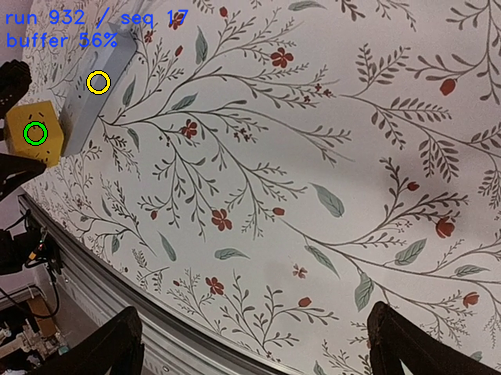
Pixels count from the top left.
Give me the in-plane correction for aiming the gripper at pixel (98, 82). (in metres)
left: 0.148 / up: 0.088
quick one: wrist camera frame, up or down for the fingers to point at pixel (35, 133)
up
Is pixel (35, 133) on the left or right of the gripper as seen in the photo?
left
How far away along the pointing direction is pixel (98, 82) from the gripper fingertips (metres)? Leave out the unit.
0.175
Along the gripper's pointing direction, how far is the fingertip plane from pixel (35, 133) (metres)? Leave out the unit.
0.150
